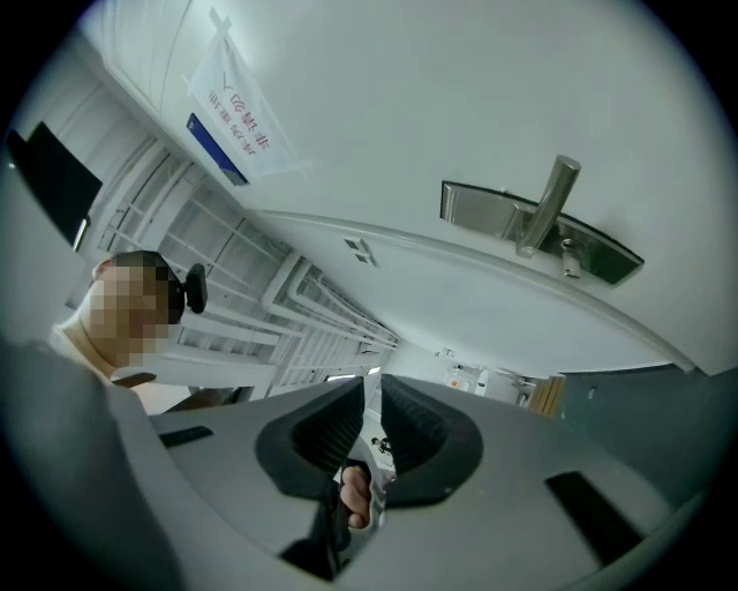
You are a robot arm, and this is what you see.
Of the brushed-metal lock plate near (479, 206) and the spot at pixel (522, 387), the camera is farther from the spot at pixel (522, 387).
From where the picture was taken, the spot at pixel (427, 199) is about 30.5 cm away.
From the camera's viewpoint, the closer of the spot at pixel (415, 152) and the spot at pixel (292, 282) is the spot at pixel (415, 152).
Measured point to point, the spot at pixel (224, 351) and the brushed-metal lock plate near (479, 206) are 203.2 cm apart.
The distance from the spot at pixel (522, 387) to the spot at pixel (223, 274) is 398.8 cm.
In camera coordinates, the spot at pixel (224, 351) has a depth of 132.0 cm.
